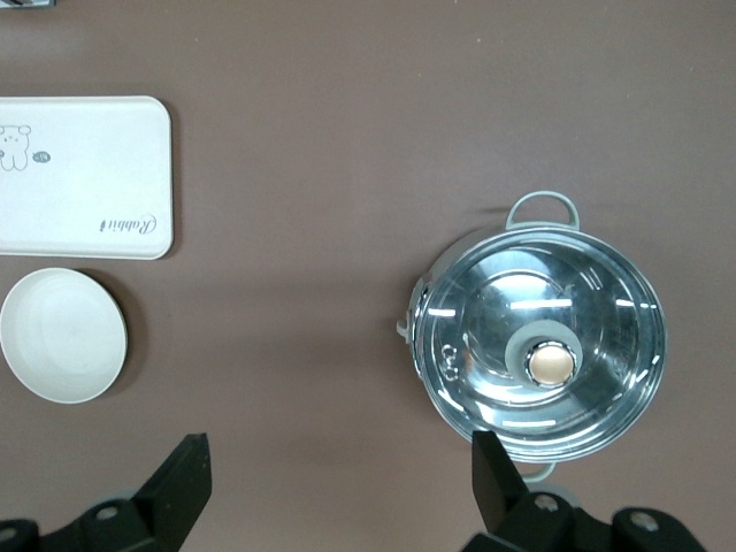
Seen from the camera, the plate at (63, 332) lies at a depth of 0.652 m.
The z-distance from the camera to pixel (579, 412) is 0.494 m.
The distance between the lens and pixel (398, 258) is 0.585 m.
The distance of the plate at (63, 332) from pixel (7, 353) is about 0.087 m.
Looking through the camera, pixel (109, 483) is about 0.677 m away.
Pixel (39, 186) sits 0.633 m from the camera.
